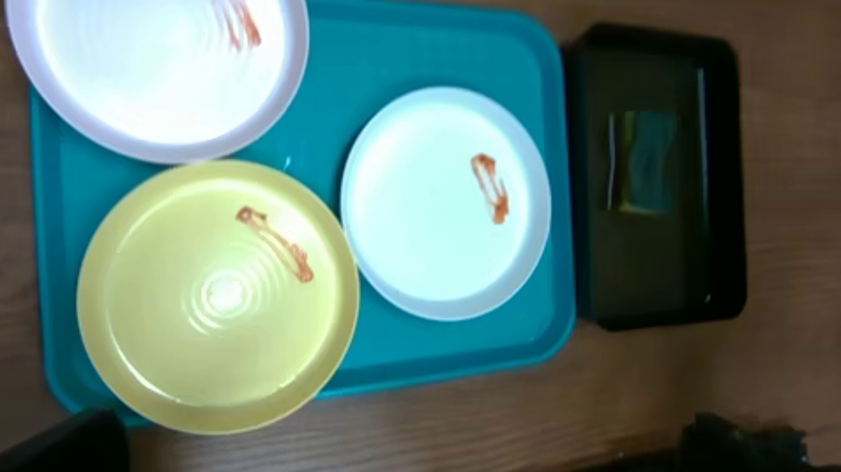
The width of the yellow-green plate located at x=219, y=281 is 186 mm.
